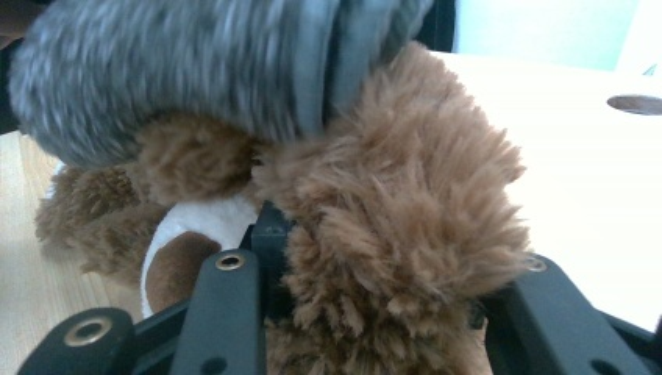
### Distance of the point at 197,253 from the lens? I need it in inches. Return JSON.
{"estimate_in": 3.8}

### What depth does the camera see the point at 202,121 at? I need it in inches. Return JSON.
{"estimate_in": 3.6}

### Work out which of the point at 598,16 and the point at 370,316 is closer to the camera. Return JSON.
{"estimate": "point at 370,316"}

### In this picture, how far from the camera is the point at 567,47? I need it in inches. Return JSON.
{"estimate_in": 54.3}

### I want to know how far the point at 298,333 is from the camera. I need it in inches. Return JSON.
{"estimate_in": 2.9}

